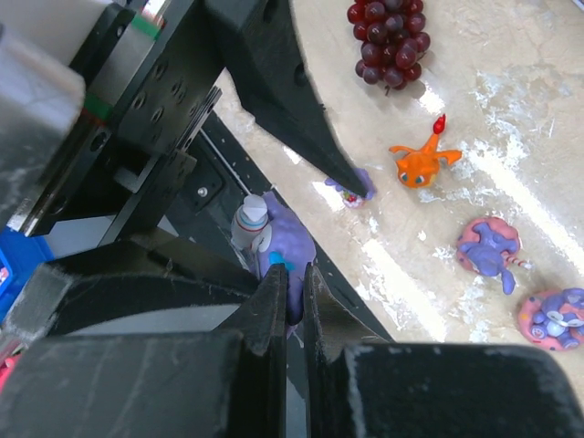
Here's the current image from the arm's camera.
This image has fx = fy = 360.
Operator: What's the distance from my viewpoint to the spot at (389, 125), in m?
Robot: 0.430 meters.
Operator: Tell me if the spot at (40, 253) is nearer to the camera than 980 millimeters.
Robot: Yes.
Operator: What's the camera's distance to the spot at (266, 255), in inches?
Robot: 6.4 inches.
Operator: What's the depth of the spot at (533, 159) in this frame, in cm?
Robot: 37.4 centimeters.
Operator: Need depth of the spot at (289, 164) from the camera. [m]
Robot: 0.483 meters.
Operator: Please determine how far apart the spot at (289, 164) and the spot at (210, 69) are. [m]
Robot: 0.363 meters.
